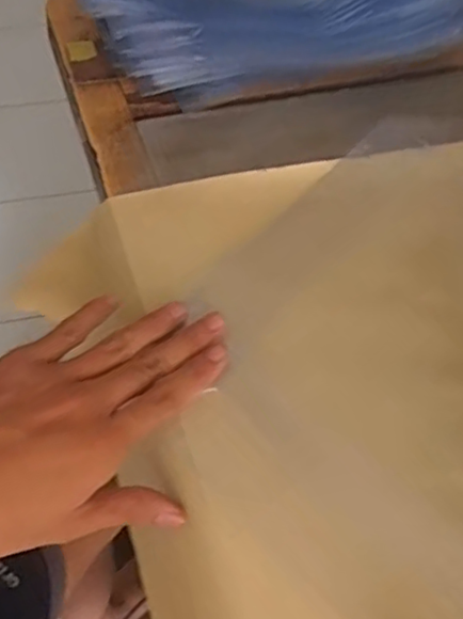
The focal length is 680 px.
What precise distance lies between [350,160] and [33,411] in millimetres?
273

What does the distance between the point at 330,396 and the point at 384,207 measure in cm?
13.7

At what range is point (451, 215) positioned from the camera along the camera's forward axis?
0.462m

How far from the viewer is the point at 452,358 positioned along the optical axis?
42.1 cm

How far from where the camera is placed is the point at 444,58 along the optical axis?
1.815ft

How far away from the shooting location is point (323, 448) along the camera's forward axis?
382 mm

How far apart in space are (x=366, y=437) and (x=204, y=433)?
9.1 centimetres

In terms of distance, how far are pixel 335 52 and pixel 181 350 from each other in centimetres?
27.3

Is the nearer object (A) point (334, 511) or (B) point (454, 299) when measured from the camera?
(A) point (334, 511)

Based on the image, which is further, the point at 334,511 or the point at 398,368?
the point at 398,368

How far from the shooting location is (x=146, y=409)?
345mm

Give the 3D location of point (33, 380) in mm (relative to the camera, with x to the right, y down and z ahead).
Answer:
(-95, 34, 329)

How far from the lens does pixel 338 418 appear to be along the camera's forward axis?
0.392 m

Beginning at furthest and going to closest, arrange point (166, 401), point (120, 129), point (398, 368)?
point (120, 129) > point (398, 368) > point (166, 401)

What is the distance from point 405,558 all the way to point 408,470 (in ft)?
0.150

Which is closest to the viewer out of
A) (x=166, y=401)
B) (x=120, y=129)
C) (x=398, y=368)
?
(x=166, y=401)

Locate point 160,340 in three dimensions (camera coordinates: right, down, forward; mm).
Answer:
(-38, 16, 370)

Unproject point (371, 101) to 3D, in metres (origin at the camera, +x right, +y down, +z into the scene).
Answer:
(0.106, -0.158, 0.515)

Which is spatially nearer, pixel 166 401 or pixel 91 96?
pixel 166 401

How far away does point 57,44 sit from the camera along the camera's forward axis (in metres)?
0.499

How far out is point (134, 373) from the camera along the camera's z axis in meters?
0.356

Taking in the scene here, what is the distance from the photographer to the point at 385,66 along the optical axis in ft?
1.699

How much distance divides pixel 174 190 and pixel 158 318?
102 mm
